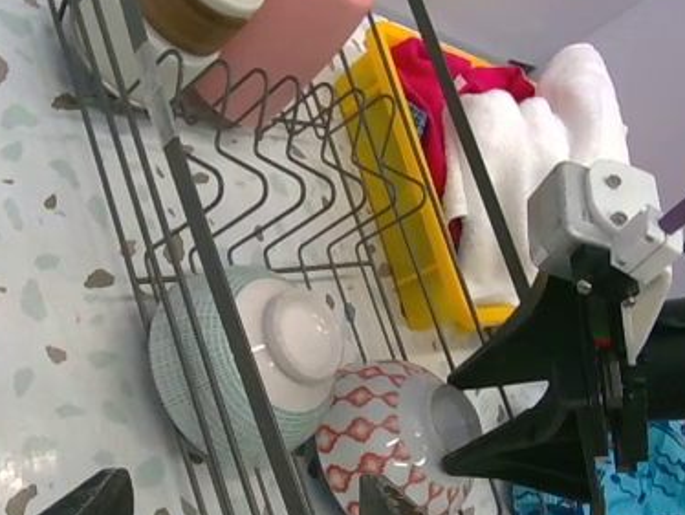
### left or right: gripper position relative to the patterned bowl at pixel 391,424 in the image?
left

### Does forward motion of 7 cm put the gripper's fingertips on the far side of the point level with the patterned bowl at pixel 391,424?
nope

